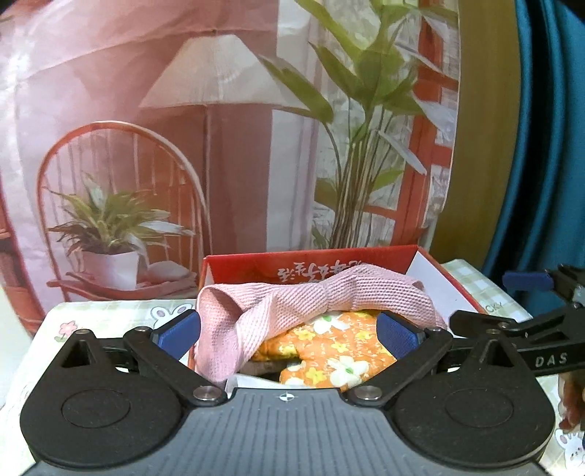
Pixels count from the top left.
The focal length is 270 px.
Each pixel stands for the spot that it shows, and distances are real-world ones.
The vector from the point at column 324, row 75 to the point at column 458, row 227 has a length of 50.2 centimeters.
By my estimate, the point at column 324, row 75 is 39.8 centimeters from the camera.
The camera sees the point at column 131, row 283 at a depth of 49.4 centimeters.
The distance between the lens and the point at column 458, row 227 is 61.3 centimeters.
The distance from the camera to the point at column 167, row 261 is 50.2 centimeters.
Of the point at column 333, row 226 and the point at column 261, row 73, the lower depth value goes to the point at column 261, row 73.
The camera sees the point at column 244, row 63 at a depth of 36.0 centimeters.
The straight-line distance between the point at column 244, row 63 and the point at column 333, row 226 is 36.6 centimeters.
